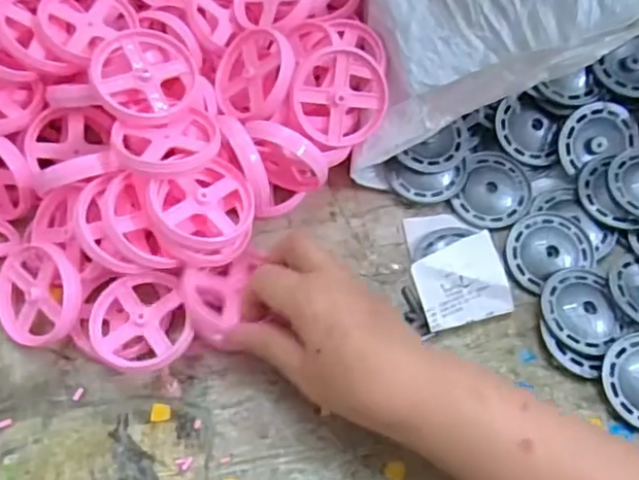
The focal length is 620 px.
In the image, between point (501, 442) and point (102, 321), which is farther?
point (102, 321)

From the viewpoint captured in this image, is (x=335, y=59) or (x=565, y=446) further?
(x=335, y=59)

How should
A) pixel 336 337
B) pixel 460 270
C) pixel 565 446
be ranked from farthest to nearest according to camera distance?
pixel 460 270 → pixel 336 337 → pixel 565 446

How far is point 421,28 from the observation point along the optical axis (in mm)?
418

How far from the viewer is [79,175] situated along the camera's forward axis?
0.387 meters

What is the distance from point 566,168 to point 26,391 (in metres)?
0.391

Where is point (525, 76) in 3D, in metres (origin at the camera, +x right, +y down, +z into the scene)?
(0.126, -0.100, 0.380)

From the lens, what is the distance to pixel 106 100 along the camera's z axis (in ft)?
1.244

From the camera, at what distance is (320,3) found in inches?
18.07

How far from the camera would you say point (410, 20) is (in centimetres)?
41.9

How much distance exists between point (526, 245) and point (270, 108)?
19.3cm

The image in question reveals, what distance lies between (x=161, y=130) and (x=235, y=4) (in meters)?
0.140

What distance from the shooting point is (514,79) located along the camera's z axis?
381 millimetres

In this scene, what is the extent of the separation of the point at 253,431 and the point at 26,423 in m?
0.138

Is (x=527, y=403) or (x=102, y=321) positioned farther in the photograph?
(x=102, y=321)

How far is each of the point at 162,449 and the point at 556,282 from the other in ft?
0.873

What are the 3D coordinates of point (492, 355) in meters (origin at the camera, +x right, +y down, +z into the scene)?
(0.107, 0.072, 0.387)

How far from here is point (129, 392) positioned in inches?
15.00

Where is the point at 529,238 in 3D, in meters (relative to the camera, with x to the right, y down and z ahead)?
(0.140, -0.001, 0.416)

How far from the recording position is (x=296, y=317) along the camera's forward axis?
33.0 cm

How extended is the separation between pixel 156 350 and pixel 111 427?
5.3 centimetres

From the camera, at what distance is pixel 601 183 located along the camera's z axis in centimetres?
42.9

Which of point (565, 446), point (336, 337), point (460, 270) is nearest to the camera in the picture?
point (565, 446)
